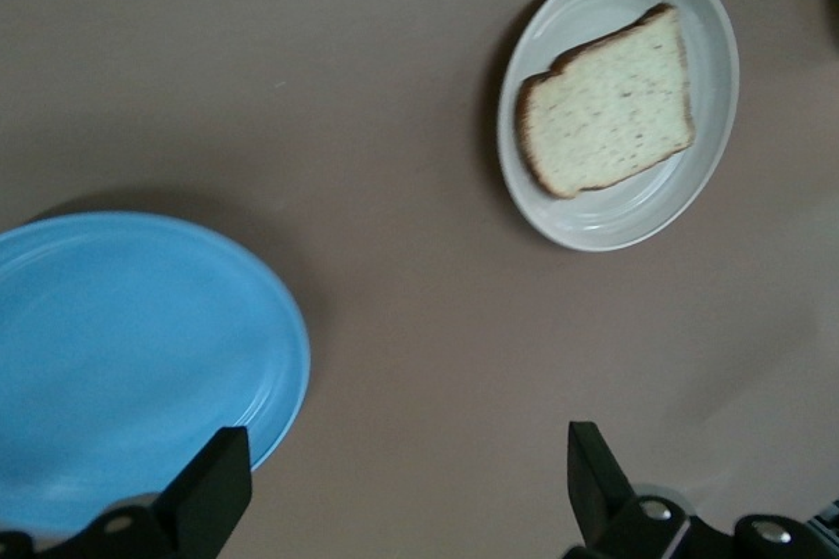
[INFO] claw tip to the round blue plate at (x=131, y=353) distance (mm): 222
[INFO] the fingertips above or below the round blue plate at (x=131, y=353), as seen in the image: below
